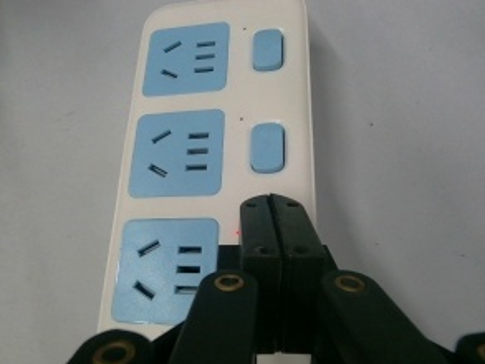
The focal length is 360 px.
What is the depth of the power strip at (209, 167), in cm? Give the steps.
True span ≈ 6.9 cm
Edges: (124, 155), (312, 182)
Apparent span = √((312 - 124)² + (182 - 155)²) = 190 px
Depth = focal length × true span / apparent span = 360 × 6.9 / 190 = 13.1 cm
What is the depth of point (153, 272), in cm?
11.6
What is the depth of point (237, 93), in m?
0.133
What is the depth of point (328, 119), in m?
0.156
